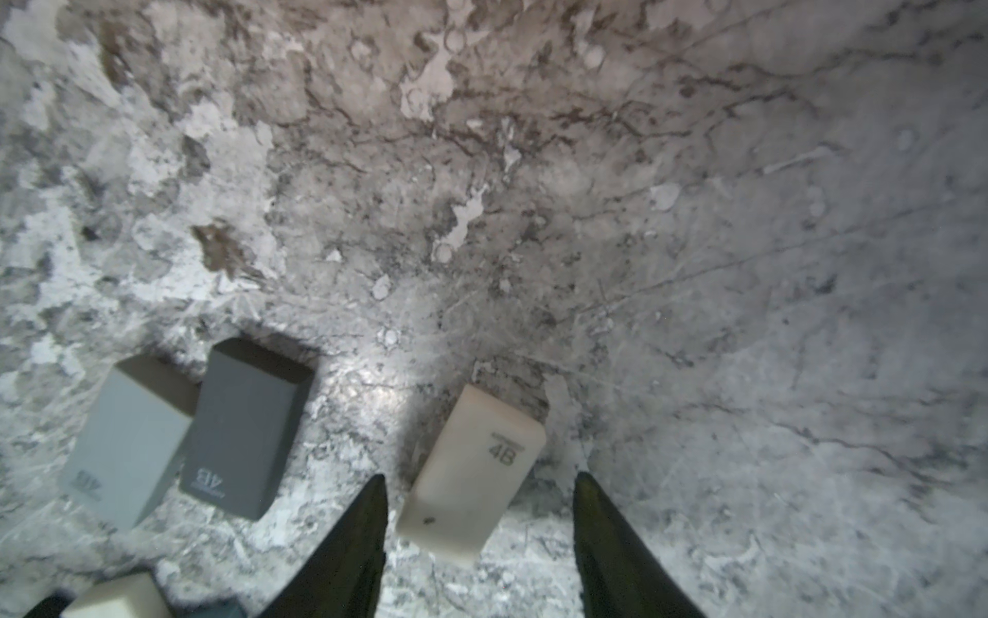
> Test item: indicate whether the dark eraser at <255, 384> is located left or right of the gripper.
left
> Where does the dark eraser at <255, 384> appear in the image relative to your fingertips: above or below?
above
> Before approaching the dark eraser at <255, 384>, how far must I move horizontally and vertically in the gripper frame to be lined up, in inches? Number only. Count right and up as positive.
[-2.4, 1.1]
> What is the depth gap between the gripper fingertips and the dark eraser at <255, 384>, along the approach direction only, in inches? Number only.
0.4
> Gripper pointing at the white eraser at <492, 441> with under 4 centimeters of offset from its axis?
yes
